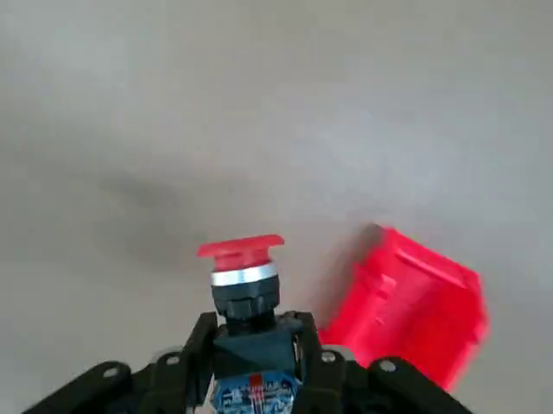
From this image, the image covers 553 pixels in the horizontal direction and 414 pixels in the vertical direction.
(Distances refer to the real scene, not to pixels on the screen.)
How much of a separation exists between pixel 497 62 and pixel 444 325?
0.27 meters

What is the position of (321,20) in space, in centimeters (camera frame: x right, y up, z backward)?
(4.4, 18.6, -32.8)

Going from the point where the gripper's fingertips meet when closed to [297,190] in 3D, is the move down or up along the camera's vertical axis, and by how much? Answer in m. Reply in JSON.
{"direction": "up", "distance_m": 0.074}

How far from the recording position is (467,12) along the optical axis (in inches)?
13.01

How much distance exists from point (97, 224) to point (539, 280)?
0.49m

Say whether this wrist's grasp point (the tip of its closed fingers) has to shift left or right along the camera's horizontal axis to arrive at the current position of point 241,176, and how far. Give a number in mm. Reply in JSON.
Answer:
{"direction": "left", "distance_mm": 29}

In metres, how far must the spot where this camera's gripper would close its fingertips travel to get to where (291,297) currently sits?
0.22

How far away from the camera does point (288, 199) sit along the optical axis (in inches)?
13.94

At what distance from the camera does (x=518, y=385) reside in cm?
39.7

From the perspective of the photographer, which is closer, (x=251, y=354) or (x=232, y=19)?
(x=251, y=354)

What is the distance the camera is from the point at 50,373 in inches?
14.79

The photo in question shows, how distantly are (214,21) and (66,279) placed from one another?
312 millimetres

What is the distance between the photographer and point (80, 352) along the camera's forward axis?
0.37 meters

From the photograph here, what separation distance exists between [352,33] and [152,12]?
19.6 centimetres

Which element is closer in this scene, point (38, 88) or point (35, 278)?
point (38, 88)

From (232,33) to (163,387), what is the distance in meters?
0.33

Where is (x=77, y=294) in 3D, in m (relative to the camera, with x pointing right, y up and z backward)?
(-0.219, -0.094, -0.363)

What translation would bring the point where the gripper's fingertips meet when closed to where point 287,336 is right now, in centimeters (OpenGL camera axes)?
(1.2, 0.4, 2.5)

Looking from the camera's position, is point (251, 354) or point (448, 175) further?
point (448, 175)

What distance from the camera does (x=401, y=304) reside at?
36.4 cm

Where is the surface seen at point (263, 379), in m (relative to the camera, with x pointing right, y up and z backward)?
(-0.006, -0.066, -0.128)

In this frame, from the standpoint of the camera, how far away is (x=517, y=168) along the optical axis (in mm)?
356

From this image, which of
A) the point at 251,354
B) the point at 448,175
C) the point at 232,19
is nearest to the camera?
the point at 251,354

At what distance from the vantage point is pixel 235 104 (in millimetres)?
338

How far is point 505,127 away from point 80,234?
0.46 metres

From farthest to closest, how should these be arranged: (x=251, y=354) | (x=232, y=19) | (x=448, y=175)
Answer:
1. (x=448, y=175)
2. (x=232, y=19)
3. (x=251, y=354)

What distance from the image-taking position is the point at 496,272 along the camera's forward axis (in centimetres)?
37.4
